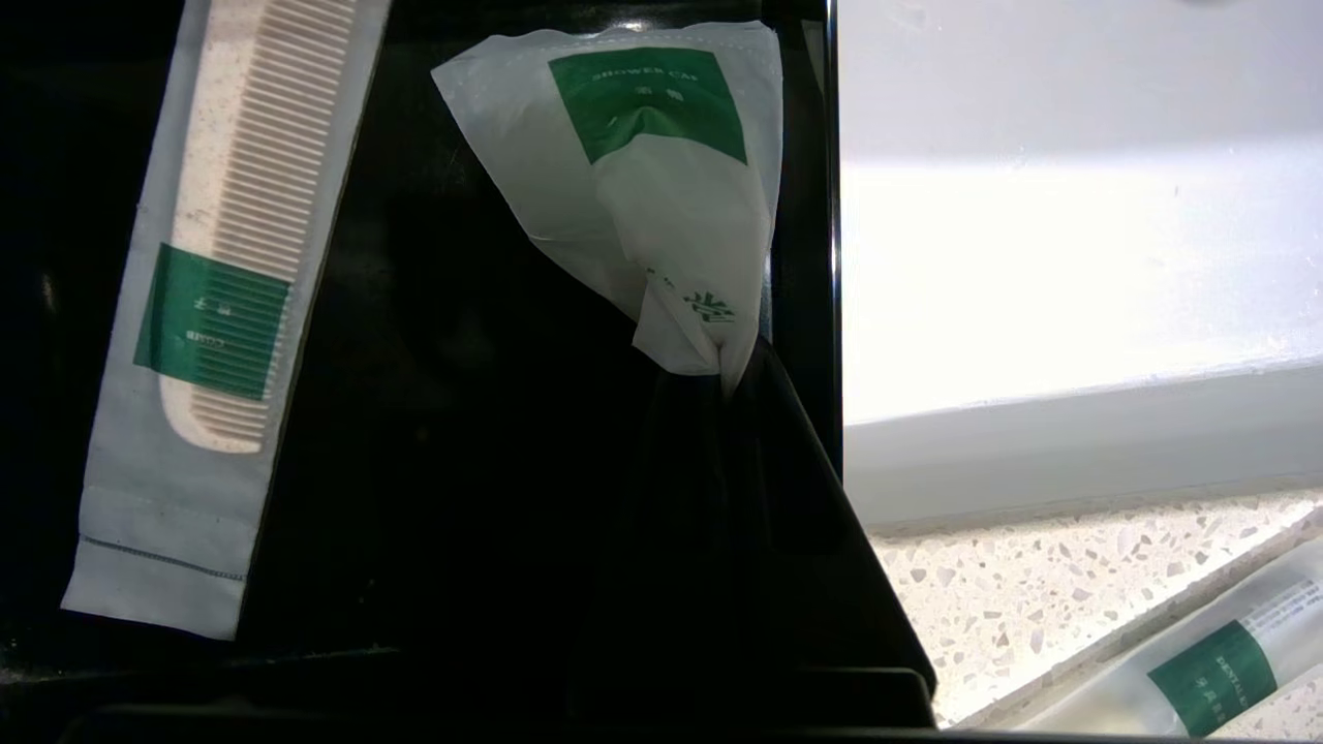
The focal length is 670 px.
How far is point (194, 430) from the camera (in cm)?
15.3
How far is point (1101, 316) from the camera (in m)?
0.316
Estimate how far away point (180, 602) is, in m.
0.161
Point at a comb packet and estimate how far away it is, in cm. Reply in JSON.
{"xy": [216, 301], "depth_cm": 14.8}
